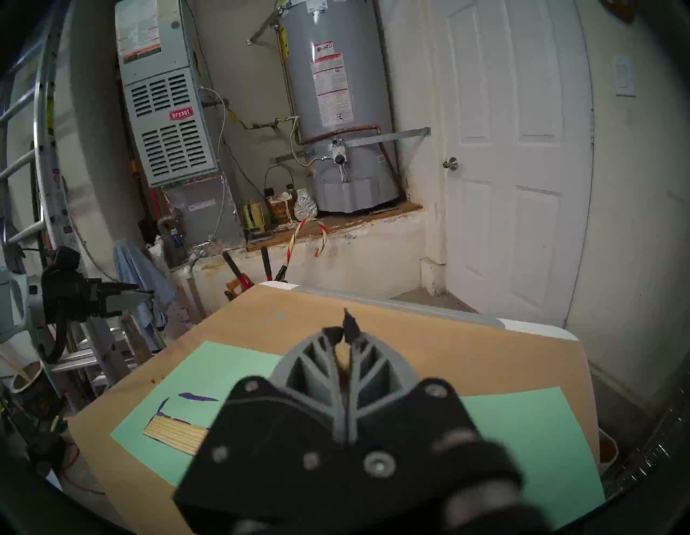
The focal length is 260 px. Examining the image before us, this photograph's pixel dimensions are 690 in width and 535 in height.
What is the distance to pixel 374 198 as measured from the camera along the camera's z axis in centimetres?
165.8

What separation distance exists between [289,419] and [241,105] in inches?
86.20

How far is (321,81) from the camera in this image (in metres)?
1.419

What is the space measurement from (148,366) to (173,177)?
1122 mm

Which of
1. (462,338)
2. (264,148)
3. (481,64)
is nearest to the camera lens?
(462,338)

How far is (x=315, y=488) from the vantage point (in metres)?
0.047

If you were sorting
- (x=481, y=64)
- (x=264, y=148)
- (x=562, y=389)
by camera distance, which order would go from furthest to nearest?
(x=264, y=148) > (x=481, y=64) > (x=562, y=389)

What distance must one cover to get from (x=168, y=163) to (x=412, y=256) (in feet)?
5.059

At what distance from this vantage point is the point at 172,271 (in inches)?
53.55

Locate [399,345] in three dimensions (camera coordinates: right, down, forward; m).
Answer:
(0.085, 0.125, 0.381)

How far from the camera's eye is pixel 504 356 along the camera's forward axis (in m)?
0.328

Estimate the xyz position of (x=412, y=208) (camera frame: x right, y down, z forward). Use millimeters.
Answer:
(469, -350, 1720)

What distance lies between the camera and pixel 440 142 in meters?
1.413

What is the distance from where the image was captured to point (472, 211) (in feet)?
4.399

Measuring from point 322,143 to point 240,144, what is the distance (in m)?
0.719

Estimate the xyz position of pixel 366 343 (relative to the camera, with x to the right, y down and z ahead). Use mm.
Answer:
(10, 34, 106)

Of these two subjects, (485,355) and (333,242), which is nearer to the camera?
(485,355)

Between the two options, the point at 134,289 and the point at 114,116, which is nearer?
the point at 134,289

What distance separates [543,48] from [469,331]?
103.5 centimetres

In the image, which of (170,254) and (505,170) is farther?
(170,254)

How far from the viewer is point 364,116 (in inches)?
59.12

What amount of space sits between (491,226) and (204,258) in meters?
1.572

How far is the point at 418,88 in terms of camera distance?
4.643 feet
